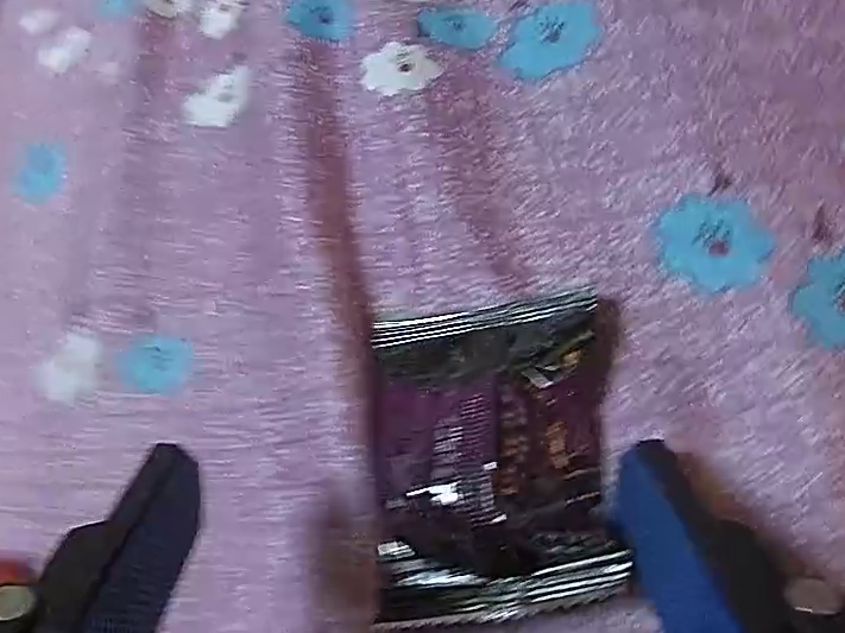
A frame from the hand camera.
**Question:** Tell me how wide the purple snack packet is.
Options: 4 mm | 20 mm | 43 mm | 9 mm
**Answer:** 43 mm

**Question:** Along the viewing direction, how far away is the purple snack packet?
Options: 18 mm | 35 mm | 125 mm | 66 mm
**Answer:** 125 mm

